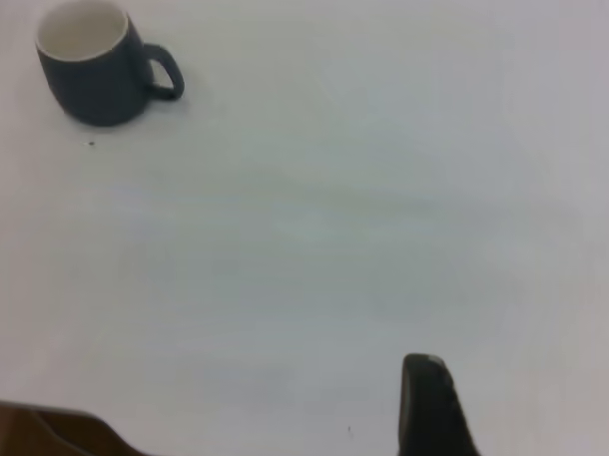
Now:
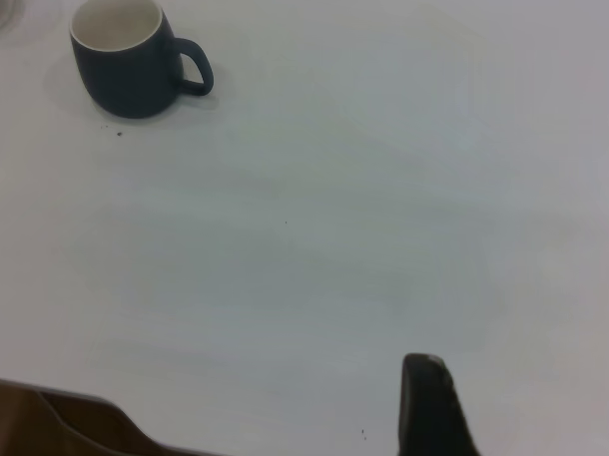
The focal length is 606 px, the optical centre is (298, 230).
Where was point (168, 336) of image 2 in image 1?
[151, 346]
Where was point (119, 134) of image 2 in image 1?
[91, 143]
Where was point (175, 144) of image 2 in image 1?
[149, 150]
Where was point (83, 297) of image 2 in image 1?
[63, 311]
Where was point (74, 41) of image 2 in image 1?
[40, 52]
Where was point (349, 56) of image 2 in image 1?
[321, 53]
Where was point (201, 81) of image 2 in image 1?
[171, 85]
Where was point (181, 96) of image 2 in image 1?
[151, 101]
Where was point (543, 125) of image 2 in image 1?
[516, 113]
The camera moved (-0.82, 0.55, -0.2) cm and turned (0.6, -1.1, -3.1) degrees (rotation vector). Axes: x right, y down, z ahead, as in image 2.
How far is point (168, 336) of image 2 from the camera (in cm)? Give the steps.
Same point in image 1: (151, 346)
Lens distortion: small
With the camera's turn undone = (151, 346) rotated by (-0.6, 1.1, 3.1) degrees = (157, 344)
Disparity in x = 157 - 168 = -11 px
Pixels from centre = 157 - 298 = -141 px
Depth = (focal length × move right - pixels from centre × move ahead) / disparity = (606 × (-0.82) - (-141) × (-0.2)) / (-11) = (-496.92 - 28.2) / (-11) = -525.12 / (-11) = 47.7 cm
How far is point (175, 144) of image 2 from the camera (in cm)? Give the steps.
Same point in image 1: (149, 150)
Lens distortion: small
With the camera's turn undone = (149, 150) rotated by (-0.6, 1.1, 3.1) degrees = (166, 149)
Disparity in x = 166 - 175 = -9 px, too small to triangulate
Depth by eye ≈ 57.2 cm
